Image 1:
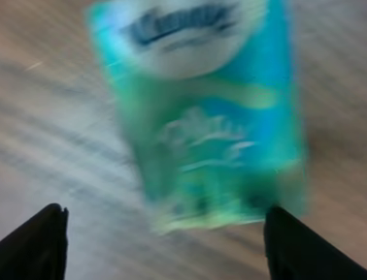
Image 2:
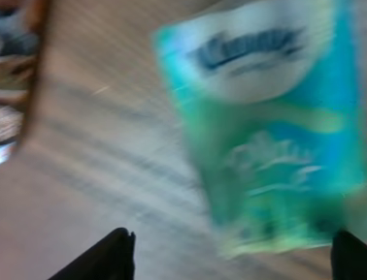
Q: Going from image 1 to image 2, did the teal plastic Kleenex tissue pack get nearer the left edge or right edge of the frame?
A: right edge
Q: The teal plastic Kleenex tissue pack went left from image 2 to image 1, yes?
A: yes
